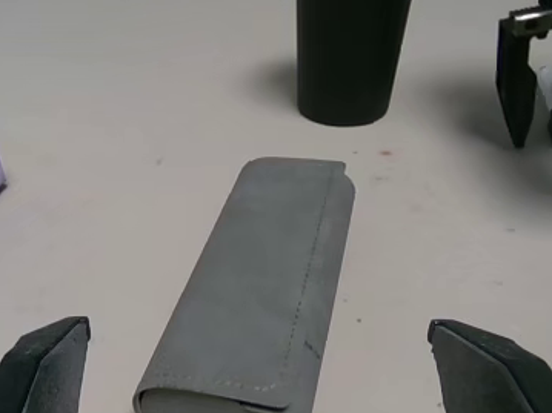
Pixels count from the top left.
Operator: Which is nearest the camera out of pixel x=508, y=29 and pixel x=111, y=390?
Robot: pixel x=111, y=390
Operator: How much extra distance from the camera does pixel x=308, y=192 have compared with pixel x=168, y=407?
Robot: 85 mm
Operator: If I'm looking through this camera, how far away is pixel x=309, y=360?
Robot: 207 mm
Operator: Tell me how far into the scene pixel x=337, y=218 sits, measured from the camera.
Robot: 272 mm
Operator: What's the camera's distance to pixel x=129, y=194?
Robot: 328 mm
